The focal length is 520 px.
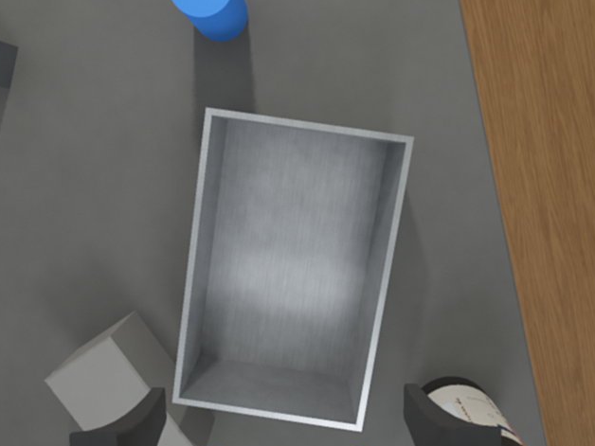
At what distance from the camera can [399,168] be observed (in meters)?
0.316

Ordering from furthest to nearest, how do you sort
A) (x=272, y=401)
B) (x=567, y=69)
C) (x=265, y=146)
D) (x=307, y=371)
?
(x=567, y=69) → (x=307, y=371) → (x=265, y=146) → (x=272, y=401)

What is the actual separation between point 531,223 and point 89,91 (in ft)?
3.683

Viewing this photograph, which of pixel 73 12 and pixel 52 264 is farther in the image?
pixel 52 264

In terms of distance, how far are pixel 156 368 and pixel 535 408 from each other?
0.291m

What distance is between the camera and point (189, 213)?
1.264 ft

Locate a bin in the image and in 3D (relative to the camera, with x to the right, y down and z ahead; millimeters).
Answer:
[288, 267], at (-7, 33, 388)

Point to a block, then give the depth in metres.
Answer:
(124,383), 0.347 metres

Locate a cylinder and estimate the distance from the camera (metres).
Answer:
(209,0), 0.292 metres

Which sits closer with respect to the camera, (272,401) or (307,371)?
(272,401)

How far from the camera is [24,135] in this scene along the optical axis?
377 mm

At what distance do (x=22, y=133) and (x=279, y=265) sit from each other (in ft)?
0.703

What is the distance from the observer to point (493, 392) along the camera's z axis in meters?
0.405

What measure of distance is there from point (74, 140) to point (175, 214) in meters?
0.092

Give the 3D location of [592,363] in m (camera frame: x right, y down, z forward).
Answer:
(0.724, 0.344, 1.294)

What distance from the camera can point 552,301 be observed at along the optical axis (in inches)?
50.03

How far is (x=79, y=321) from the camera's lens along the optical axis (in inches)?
15.72

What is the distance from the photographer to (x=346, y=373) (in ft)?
1.314

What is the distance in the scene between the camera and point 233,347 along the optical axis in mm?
398

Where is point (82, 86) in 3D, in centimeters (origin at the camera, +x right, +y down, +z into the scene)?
(-15.6, -9.9, 37.2)
